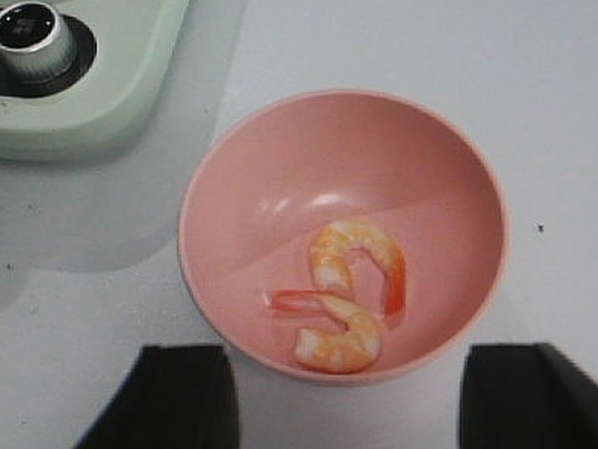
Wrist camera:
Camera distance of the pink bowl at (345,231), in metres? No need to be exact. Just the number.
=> 0.36
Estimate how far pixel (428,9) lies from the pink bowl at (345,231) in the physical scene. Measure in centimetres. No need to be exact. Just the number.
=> 16
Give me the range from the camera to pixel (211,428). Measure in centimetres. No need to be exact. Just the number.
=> 10
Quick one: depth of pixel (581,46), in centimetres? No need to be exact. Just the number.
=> 42
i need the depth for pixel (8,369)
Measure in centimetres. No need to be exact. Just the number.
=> 35
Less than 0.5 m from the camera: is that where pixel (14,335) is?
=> yes
